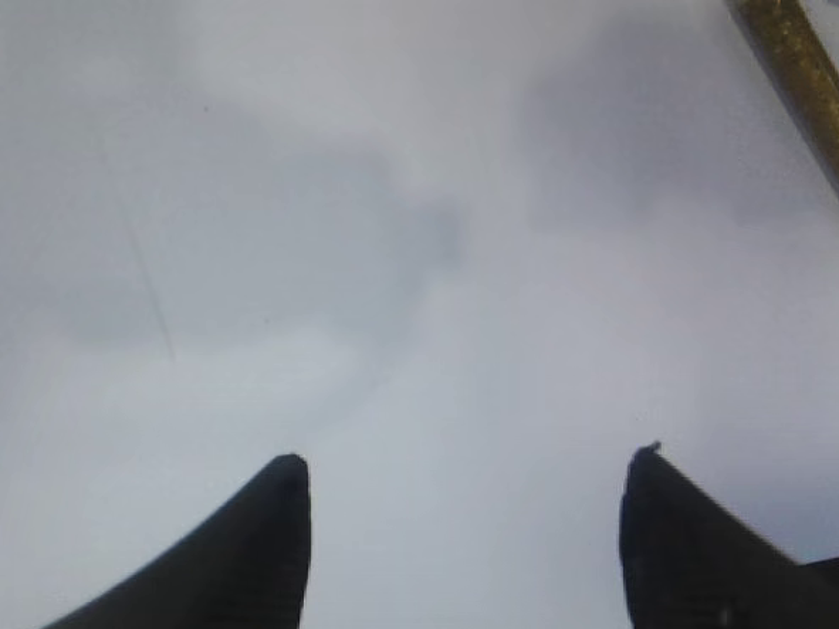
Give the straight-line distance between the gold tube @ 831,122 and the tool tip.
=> Around 6.6 inches
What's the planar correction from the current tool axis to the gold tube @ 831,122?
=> Right 4.3 inches, up 2.0 inches
